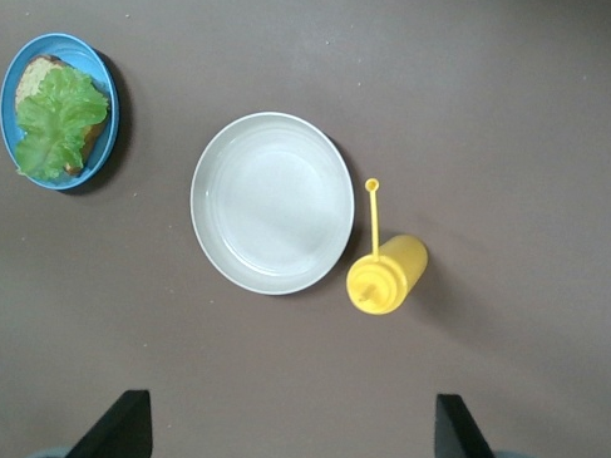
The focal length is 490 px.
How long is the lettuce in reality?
155 millimetres

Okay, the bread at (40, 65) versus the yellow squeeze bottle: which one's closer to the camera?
the yellow squeeze bottle

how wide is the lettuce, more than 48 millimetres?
yes

